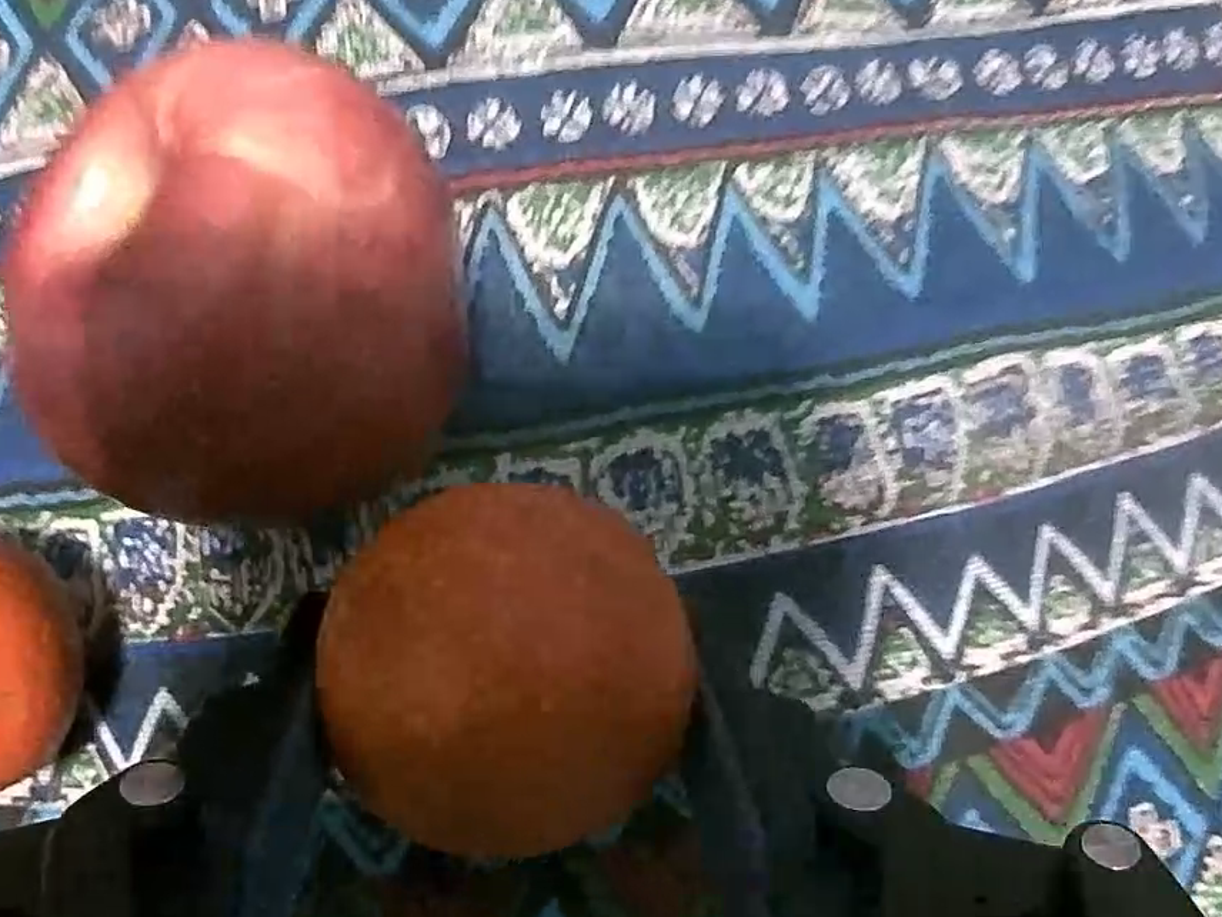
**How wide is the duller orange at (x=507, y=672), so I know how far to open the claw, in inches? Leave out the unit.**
1.7

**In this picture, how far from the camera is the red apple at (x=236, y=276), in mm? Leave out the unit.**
98

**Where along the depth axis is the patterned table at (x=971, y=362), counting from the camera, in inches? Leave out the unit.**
5.9

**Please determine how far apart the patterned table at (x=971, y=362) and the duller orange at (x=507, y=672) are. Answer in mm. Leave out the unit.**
115

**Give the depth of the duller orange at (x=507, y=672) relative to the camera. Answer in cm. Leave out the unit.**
8.7

